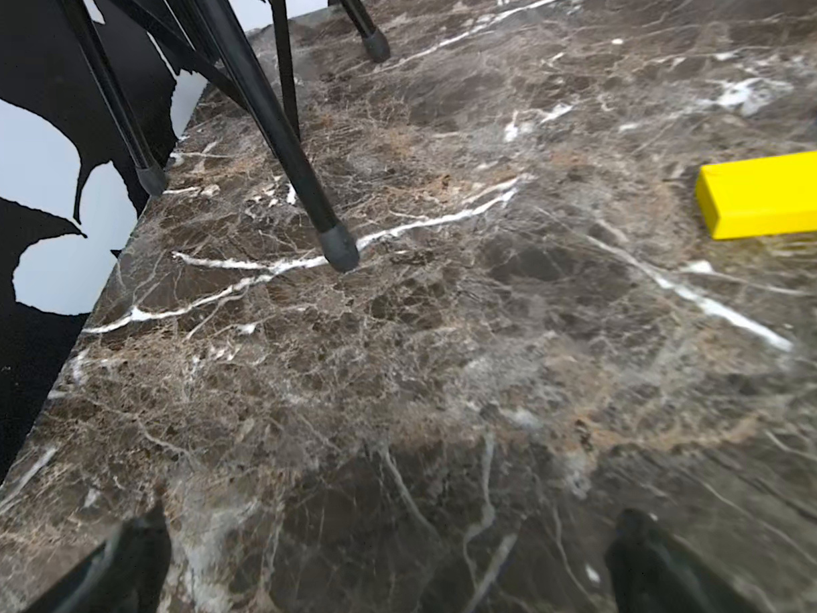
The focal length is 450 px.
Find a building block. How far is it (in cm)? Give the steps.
Position in the image: (799, 197)
Edges: (796, 153), (804, 232)
Size in the image = √((804 - 796)² + (232 - 153)²) = 79 px
Physical size ≈ 3.3 cm
Distance from the camera = focal length × physical size / size in the image = 450 × 3.3 / 79 = 18.8 cm
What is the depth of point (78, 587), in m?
0.072
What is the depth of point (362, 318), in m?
0.232
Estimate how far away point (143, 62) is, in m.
0.439
